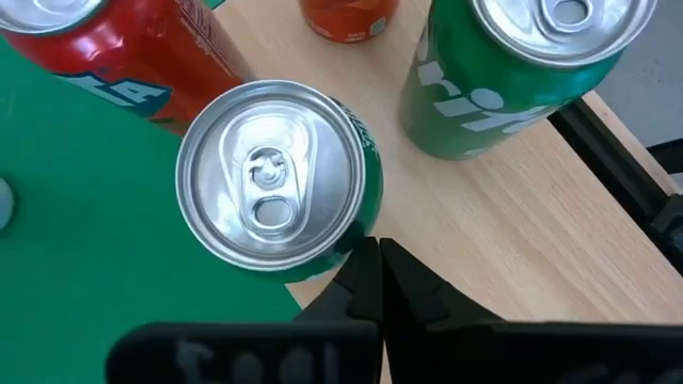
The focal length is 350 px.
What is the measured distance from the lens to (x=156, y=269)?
26.4 centimetres

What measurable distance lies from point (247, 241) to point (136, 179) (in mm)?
228

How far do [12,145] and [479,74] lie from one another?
0.360 meters

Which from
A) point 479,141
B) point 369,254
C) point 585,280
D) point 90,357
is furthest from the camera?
point 90,357

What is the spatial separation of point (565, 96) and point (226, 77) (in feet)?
0.468

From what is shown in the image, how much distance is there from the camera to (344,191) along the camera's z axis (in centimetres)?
9.5

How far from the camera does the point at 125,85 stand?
12.7 cm

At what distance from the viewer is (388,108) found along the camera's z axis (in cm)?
22.2

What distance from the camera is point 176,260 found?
264mm

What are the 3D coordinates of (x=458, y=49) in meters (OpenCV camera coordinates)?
(0.036, -0.046, 0.110)

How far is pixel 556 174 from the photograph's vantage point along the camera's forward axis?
212 millimetres

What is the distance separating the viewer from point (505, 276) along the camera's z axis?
208 millimetres

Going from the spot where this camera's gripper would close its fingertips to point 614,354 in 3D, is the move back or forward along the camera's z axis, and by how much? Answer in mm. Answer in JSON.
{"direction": "back", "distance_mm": 75}

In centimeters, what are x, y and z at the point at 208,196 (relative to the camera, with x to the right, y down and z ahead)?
(-3.9, 0.1, 9.8)

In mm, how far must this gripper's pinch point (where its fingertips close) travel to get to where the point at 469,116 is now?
65

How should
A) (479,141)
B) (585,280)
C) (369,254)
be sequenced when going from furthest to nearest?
(585,280) > (479,141) > (369,254)

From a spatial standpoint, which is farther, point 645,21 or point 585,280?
point 585,280

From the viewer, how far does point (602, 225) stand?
8.16 inches

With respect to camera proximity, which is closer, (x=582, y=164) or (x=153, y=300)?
(x=582, y=164)

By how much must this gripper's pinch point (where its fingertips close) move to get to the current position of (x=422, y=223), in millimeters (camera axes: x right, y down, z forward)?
(37, 0, 105)

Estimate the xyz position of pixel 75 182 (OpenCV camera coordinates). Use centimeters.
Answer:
(-21.8, -0.9, 27.5)

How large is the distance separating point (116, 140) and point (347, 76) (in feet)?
0.645

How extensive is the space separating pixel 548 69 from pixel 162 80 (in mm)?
135

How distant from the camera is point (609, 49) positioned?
97mm

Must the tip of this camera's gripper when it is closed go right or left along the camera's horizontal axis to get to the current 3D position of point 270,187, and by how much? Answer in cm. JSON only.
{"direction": "left", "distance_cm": 3.1}

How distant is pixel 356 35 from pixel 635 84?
1.205 metres

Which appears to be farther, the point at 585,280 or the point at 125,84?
the point at 585,280
